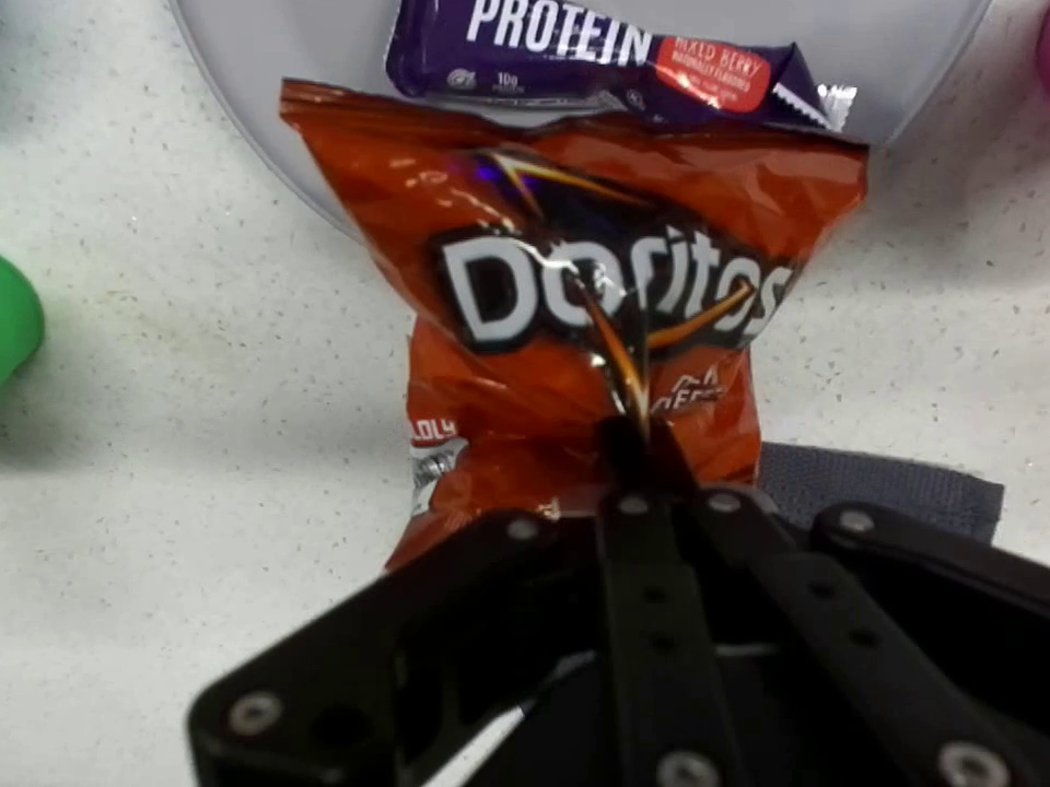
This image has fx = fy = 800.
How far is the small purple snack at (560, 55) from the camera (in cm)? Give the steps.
Actual span ≈ 13.4 cm
Edge pixels: (392, 38), (815, 82)
Apparent span = √((815 − 392)² + (82 − 38)²) = 425 px
Distance = focal length × actual span / apparent span = 800 × 13.4 / 425 = 25.2 cm
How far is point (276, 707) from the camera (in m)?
0.085
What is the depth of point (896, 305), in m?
0.304
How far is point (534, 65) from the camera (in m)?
0.249
